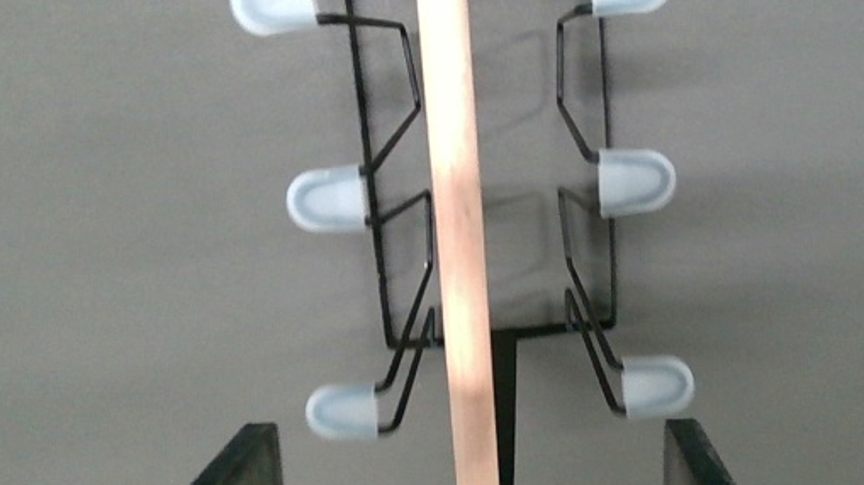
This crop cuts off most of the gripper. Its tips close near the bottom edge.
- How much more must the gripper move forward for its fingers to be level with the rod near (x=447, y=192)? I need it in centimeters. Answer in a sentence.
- The along-axis distance from the fingertips to the rod near (x=447, y=192) works out to 2.7 centimeters.
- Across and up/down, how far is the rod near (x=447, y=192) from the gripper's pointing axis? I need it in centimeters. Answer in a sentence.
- The alignment correction needed for the rod near (x=447, y=192) in the gripper's own frame is 0.9 centimeters left and 6.7 centimeters up.
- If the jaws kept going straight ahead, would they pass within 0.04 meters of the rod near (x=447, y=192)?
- no
